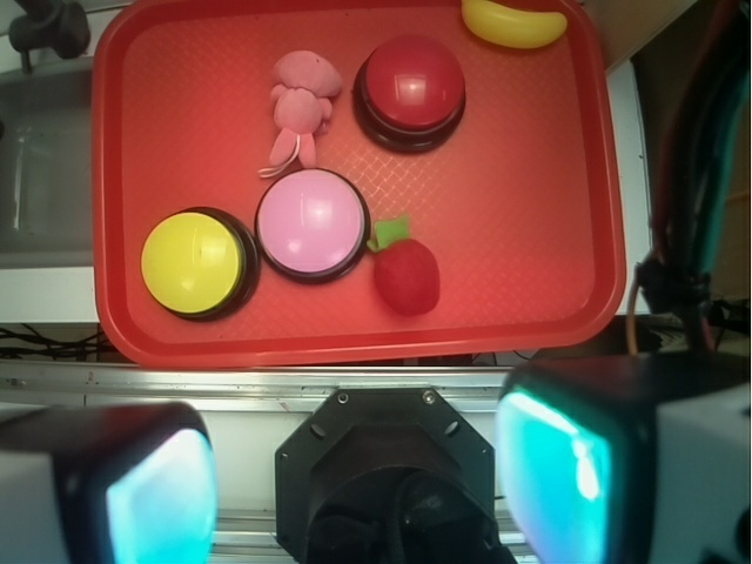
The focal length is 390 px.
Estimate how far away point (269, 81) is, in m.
0.29
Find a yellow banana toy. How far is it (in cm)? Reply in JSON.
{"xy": [512, 25], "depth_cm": 28.1}
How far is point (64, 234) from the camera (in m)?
0.29
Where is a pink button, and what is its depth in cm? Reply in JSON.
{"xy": [311, 220], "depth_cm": 26.5}
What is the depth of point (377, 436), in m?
0.24
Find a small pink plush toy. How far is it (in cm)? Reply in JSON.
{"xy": [300, 107], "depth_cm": 26.4}
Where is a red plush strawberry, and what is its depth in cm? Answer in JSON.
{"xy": [407, 276], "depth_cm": 26.2}
